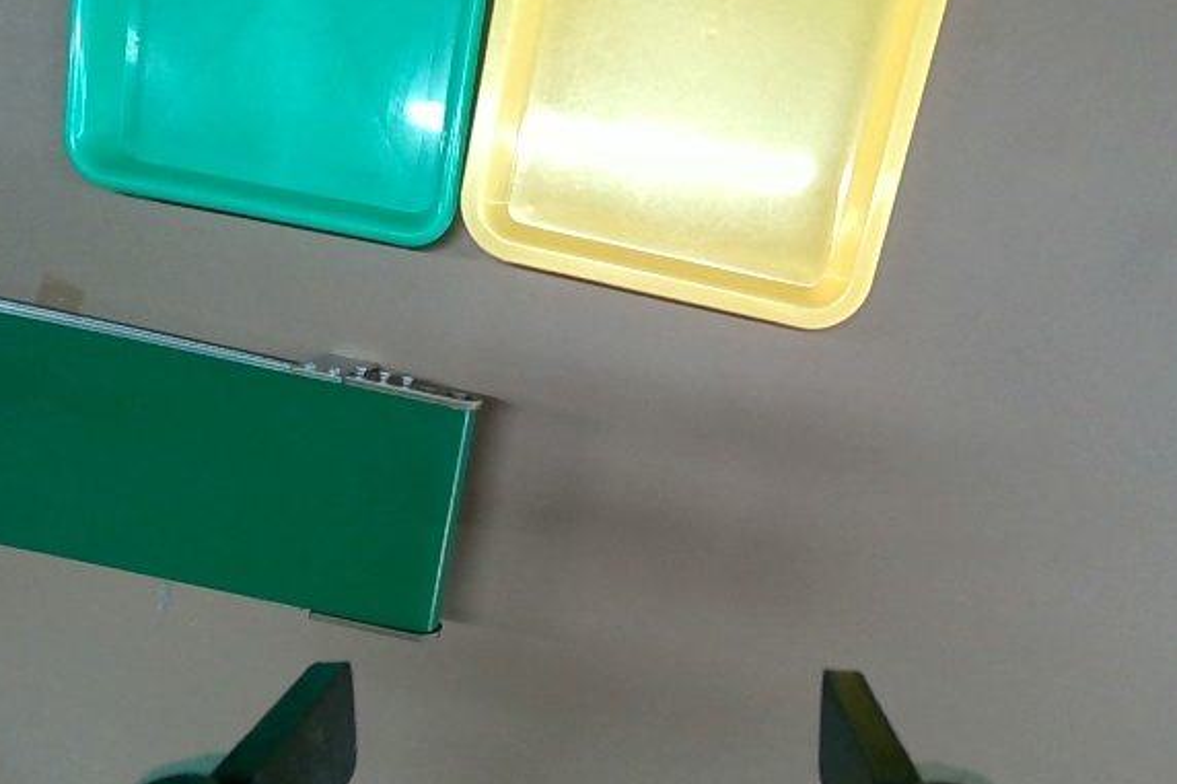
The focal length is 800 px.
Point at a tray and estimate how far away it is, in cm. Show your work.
Pixel: (704, 75)
Endpoints: (491, 32), (912, 120)
Size in the image = √((912 - 491)² + (120 - 32)²) = 430 px
Actual size ≈ 26.2 cm
Depth = focal length × actual size / size in the image = 800 × 26.2 / 430 = 48.7 cm
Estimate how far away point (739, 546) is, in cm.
56.3
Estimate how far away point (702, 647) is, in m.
0.577
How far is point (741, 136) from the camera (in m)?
0.515
